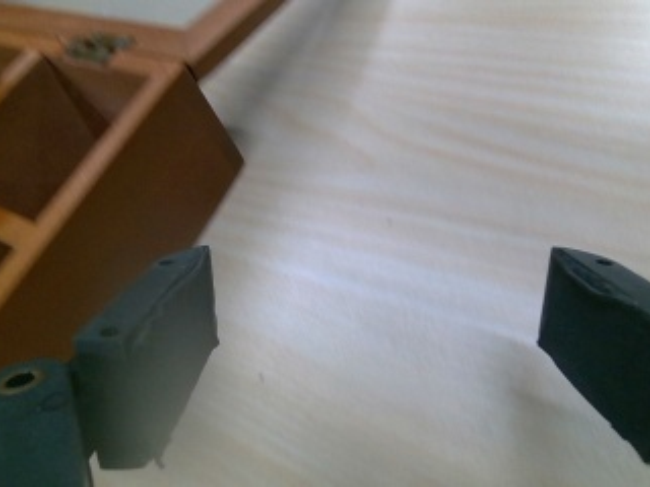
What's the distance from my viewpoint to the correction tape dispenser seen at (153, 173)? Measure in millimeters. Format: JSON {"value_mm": null}
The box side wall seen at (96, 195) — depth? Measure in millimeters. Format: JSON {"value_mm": 129}
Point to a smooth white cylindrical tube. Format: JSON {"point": null}
